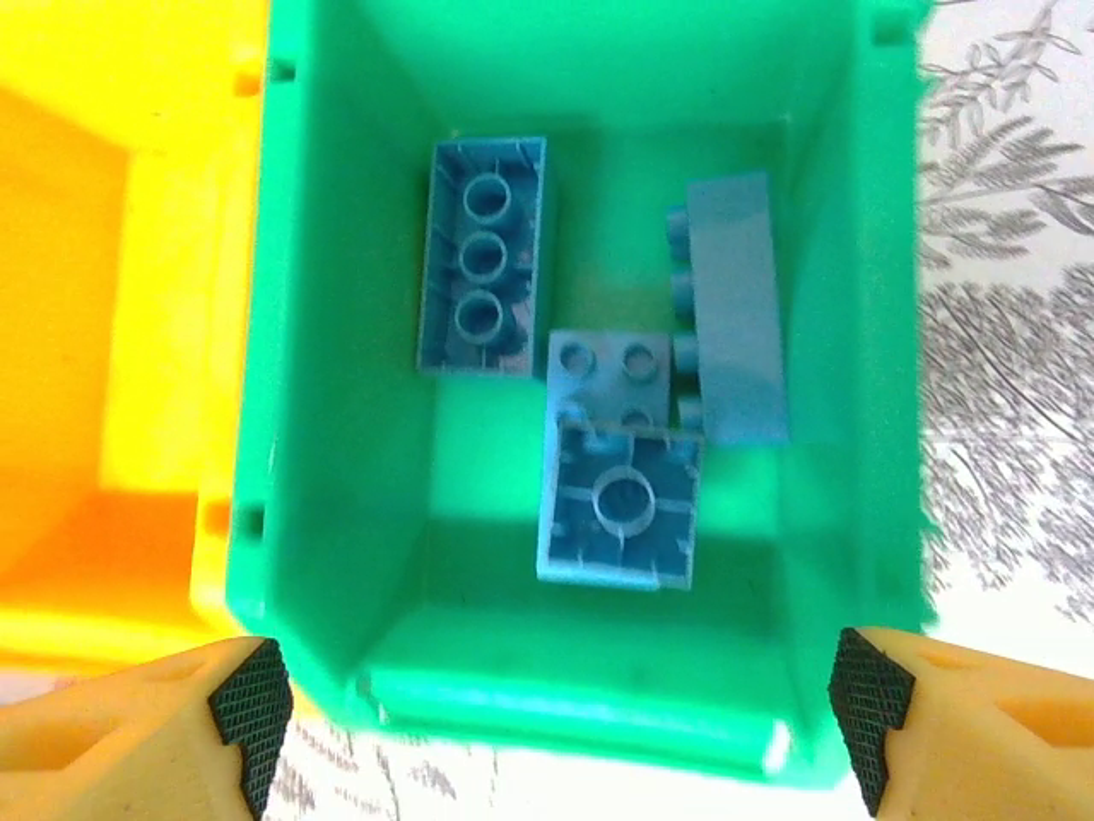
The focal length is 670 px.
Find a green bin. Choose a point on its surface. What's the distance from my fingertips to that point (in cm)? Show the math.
Where the fingertips would meet: pixel (560, 664), depth ≈ 9.3 cm
Green bin: pixel (325, 257), depth ≈ 14.0 cm
Forward = object depth − fingertip depth = 14.0 − 9.3 = 4.7 cm
Right of the fingertips ≈ -4.9 cm
Down from the fingertips ≈ -6.8 cm
Distance = √(forward² + right² + down²) = √(4.7² + (-4.9)² + (-6.8)²) = 9.6 cm
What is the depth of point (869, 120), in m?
0.108
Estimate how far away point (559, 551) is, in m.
0.151
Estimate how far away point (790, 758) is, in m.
0.138
